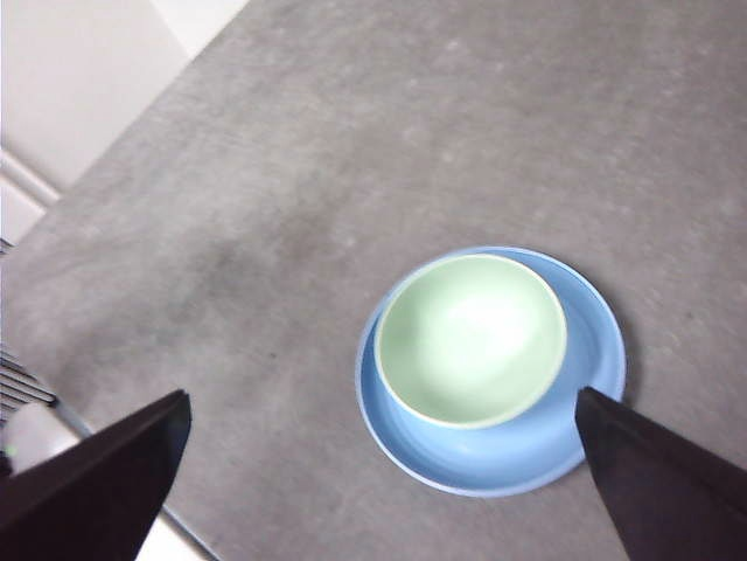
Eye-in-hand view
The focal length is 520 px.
estimated depth of the blue plate ... 37.6 cm
estimated depth of the green bowl ... 43.4 cm
width of the green bowl ... 13.9 cm
the blue plate @ x=515, y=456 to the green bowl @ x=470, y=338 straight line ... 9.9 cm
